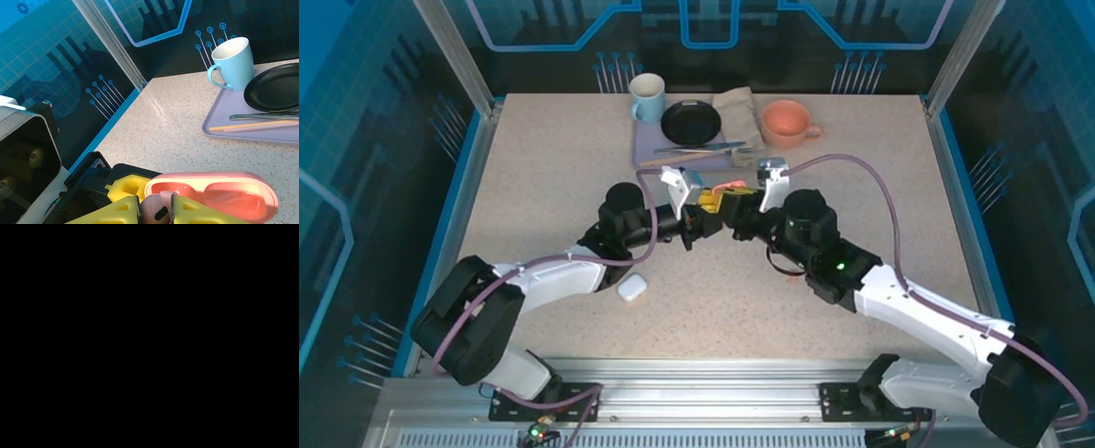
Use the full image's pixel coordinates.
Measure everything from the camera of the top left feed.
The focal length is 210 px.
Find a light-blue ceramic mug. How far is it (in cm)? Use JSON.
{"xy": [232, 63], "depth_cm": 45.4}
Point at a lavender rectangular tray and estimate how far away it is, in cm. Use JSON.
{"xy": [232, 109], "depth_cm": 48.1}
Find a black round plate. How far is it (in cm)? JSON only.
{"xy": [285, 86], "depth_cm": 43.1}
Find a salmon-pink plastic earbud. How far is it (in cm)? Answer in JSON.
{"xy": [154, 213], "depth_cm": 8.1}
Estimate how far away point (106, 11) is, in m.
0.710
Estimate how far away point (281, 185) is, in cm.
32.0
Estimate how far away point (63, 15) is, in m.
0.675
